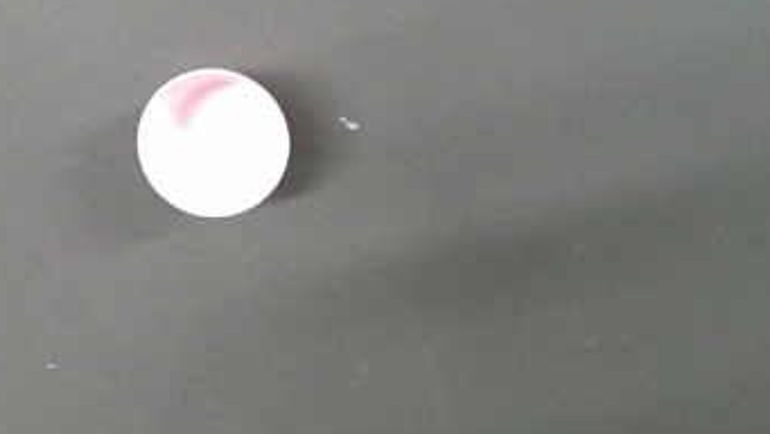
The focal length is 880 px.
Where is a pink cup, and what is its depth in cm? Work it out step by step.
Location: (211, 143)
Opposite edges: (159, 89), (267, 197)
Span in the image = sqrt((267 - 159)^2 + (197 - 89)^2) = 153 px
Physical span: about 7.8 cm
Distance from the camera = focal length * physical span / span in the image = 880 * 7.8 / 153 = 44.9 cm
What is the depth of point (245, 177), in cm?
45.0
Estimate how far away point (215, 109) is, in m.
0.445
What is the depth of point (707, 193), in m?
0.533
